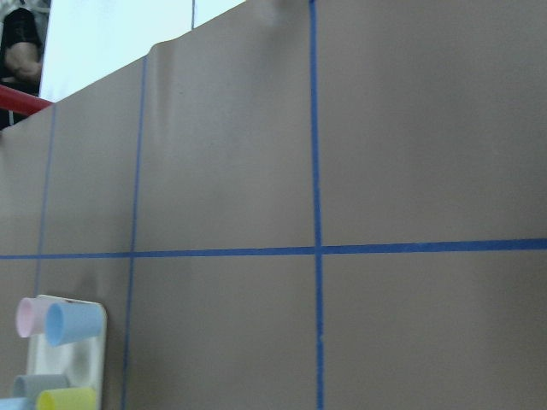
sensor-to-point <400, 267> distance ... 42.0 cm.
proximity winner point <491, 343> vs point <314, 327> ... Point <491, 343>.
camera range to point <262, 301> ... 52.5 cm.
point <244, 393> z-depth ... 52.2 cm.
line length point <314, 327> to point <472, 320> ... 17.6 cm.
